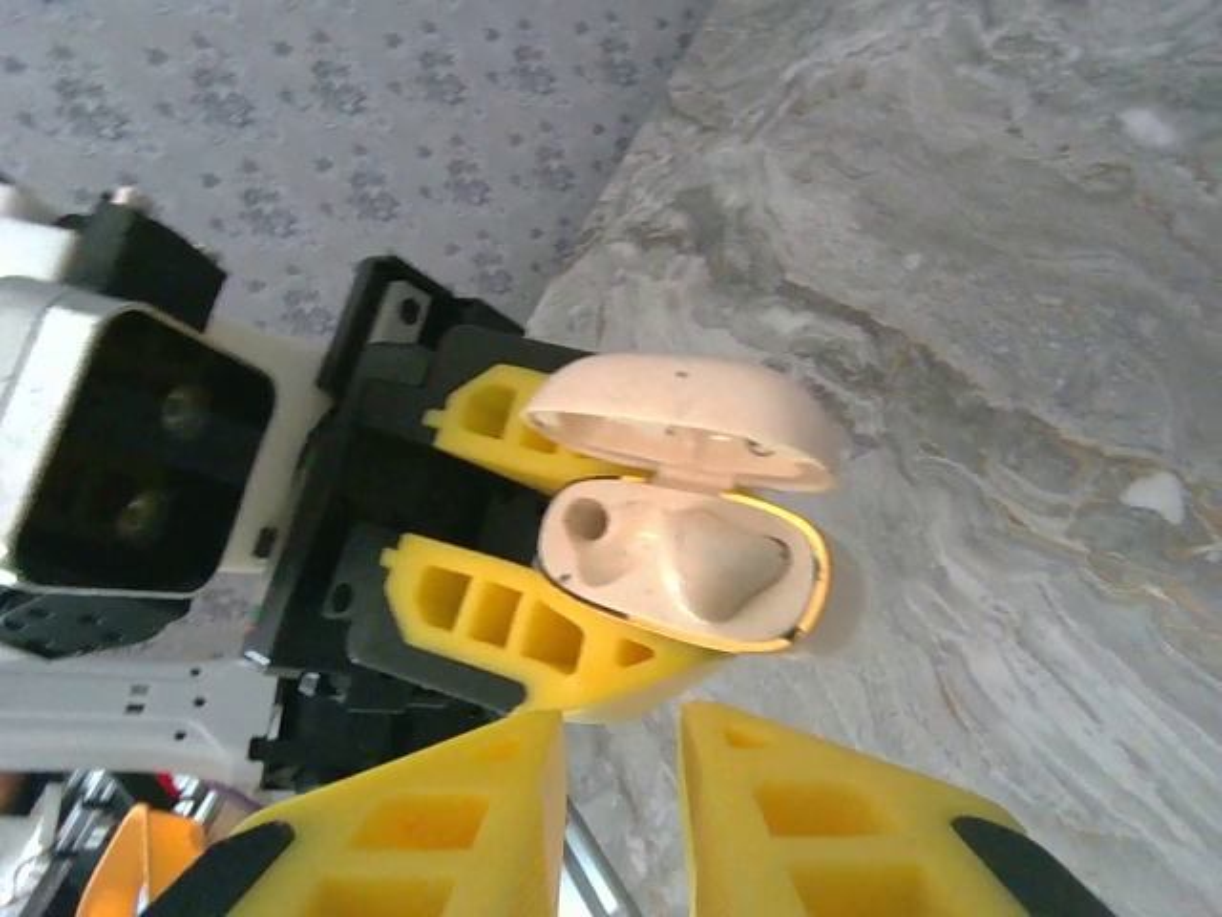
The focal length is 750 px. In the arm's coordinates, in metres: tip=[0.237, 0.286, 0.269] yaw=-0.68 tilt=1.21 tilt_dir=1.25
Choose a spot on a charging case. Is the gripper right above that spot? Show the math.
Charging case: pixel (684, 554)
Going straight down, the gripper lands at: (1160, 885)
Offset right in the image ~ 0.009 m (measured parallel to the ground, though from here the point appears left of the landing spot)
Offset up in the image ~ 0.024 m
Image right, in the arm's axes = (cos(yaw), sin(yaw)) = (cos(-0.68), sin(-0.68)) = (0.778, -0.629)
Image up, in the arm's axes = (-sin(yaw), cos(yaw)) = (0.629, 0.778)
Move = offset right * image right + offset up * image up = 0.009 * (0.778, -0.629) + 0.024 * (0.629, 0.778) = (0.022, 0.013) m
Target = tip + move = (0.237, 0.286) + (0.022, 0.013) = (0.259, 0.299) m
Length of the move = sqrt(0.022**2 + 0.013**2) = 0.026 m
Lined up (within 0.02 m)? 0.026 >= 0.02, so no
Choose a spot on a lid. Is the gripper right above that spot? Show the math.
Lid: pixel (728, 421)
Going straight down, the gripper lands at: (1160, 885)
Offset right in the image ~ 0.024 m (measured parallel to the ground, though from here the point appears left of the landing spot)
Offset up in the image ~ 0.035 m
Image right, in the arm's axes = (cos(yaw), sin(yaw)) = (cos(-0.68), sin(-0.68)) = (0.778, -0.629)
Image up, in the arm's axes = (-sin(yaw), cos(yaw)) = (0.629, 0.778)
Move = offset right * image right + offset up * image up = 0.024 * (0.778, -0.629) + 0.035 * (0.629, 0.778) = (0.041, 0.012) m
Target = tip + move = (0.237, 0.286) + (0.041, 0.012) = (0.278, 0.298) m
Length of the move = sqrt(0.041**2 + 0.012**2) = 0.043 m
Lined up (within 0.02 m)? 0.043 >= 0.02, so no
